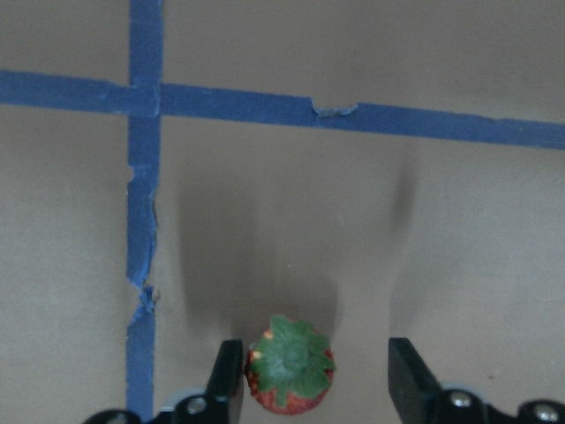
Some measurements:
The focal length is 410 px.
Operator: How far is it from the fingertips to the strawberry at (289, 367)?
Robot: About 3.4 cm straight-line.
